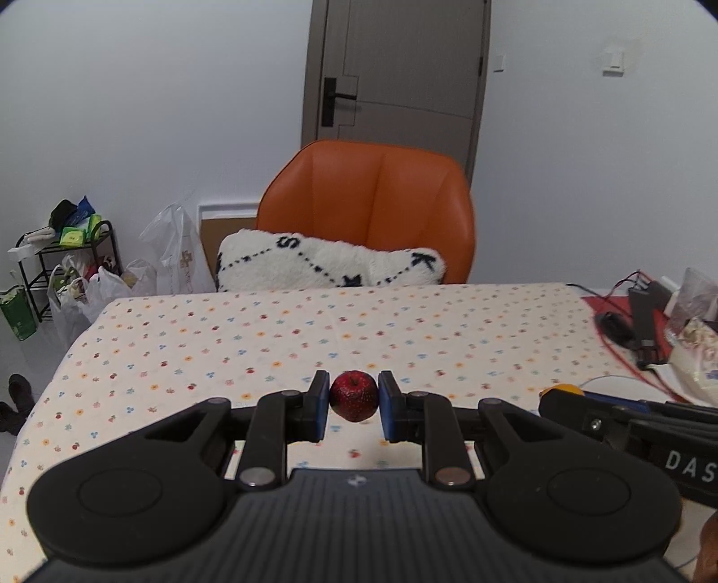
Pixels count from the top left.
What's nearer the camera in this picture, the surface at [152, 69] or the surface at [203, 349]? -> surface at [203, 349]
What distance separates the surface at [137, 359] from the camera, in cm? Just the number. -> 27.5
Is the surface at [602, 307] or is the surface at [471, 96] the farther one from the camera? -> surface at [471, 96]
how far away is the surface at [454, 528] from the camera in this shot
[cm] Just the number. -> 4.4
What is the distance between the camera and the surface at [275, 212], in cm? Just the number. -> 69.1
